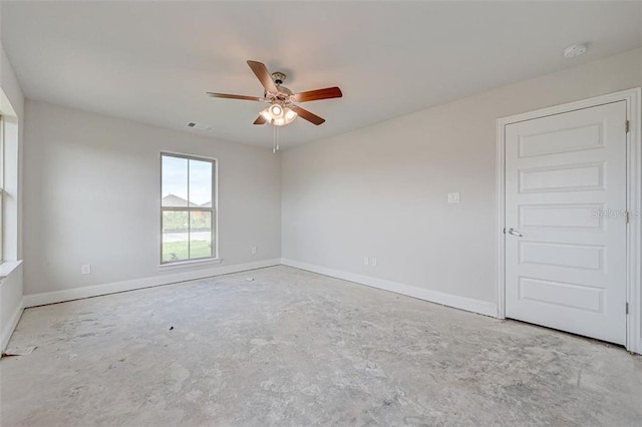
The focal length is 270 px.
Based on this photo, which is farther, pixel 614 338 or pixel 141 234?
pixel 141 234

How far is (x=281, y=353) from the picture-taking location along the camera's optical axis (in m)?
2.21

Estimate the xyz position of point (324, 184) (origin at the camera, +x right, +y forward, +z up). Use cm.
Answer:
(7, 507, 53)

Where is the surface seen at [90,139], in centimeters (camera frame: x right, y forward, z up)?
(-315, 372, 101)

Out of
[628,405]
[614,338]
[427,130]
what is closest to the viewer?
[628,405]

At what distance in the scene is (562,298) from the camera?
103 inches

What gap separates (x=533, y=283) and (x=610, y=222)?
84cm

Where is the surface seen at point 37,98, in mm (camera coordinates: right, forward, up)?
(-3425, 3283, 1388)

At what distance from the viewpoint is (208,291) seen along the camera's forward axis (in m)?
3.94

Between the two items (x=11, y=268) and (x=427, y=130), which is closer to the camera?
(x=11, y=268)

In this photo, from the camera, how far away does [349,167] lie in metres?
4.63

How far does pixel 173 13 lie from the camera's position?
6.19 feet

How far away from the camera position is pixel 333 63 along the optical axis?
249cm

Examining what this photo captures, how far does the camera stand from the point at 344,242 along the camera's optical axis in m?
4.73

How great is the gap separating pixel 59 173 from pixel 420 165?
4.72 metres

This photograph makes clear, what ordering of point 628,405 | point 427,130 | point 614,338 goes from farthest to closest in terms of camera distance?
point 427,130
point 614,338
point 628,405

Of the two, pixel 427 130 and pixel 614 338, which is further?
pixel 427 130

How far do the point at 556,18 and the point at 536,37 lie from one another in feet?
0.66

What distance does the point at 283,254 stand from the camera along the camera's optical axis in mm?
5930

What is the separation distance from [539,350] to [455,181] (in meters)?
1.89

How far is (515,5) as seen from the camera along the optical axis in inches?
71.8

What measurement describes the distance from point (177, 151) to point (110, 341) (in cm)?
305

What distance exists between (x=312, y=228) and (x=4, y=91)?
13.6ft
